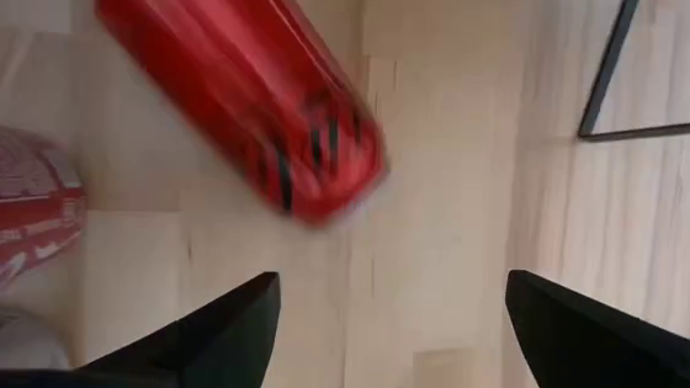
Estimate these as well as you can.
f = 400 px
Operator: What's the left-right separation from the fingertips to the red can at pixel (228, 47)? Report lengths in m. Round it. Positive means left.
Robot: 0.06
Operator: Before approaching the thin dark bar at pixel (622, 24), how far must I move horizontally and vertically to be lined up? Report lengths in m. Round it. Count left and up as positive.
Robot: [-0.18, 0.09]
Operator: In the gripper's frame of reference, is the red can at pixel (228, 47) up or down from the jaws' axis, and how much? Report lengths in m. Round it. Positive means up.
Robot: 0.06
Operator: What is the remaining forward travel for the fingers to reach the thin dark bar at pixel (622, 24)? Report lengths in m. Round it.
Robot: 0.22
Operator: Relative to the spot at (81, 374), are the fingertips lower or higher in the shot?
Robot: higher
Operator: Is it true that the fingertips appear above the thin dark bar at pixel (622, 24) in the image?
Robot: no
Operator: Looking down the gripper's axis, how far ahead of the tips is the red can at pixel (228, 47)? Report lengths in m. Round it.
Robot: 0.06
